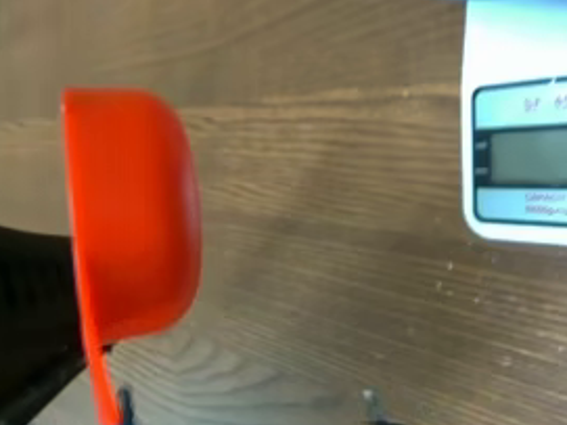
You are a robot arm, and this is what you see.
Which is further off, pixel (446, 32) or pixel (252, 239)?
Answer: pixel (252, 239)
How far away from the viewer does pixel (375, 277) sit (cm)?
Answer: 35
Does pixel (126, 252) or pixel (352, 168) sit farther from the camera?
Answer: pixel (352, 168)
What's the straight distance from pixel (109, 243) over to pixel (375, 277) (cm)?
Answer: 22
